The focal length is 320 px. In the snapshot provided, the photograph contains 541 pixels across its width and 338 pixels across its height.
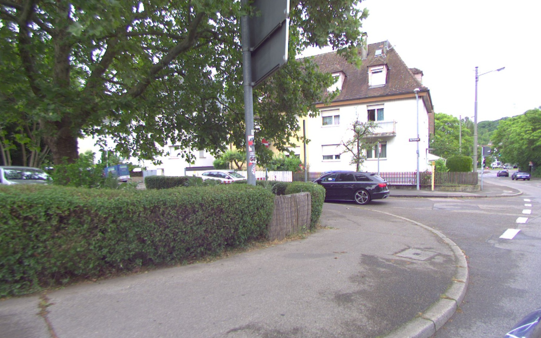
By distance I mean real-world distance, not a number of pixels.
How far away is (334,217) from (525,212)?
25.6 ft

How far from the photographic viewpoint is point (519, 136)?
195 feet

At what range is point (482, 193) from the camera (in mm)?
18557

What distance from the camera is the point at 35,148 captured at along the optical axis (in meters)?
10.6

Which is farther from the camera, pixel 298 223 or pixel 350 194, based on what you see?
pixel 350 194

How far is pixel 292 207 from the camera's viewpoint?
21.7 ft

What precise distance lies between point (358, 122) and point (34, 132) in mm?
19844

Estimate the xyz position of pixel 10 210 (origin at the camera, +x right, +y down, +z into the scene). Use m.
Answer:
(-2.58, 0.40, 3.09)

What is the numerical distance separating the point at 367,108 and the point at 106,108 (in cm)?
2286

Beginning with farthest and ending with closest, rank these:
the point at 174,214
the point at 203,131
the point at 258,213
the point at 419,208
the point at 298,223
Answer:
the point at 419,208, the point at 203,131, the point at 298,223, the point at 258,213, the point at 174,214

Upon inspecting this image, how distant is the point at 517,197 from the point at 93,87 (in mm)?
20930

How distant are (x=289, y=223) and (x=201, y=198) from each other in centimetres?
251

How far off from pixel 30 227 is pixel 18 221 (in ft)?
0.40

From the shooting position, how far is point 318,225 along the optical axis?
7877mm

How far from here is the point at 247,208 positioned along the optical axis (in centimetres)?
515

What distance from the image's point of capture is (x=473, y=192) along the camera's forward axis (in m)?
19.0

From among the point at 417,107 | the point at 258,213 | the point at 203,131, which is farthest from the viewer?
the point at 417,107

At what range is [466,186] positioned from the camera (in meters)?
20.2

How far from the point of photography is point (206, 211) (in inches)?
178

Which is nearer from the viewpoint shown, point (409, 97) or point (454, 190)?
point (454, 190)

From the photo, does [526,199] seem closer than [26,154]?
Yes

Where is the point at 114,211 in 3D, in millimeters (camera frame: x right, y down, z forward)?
(-1804, 467, 3644)

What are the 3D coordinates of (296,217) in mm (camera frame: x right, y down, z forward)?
(587, 1062, 7299)
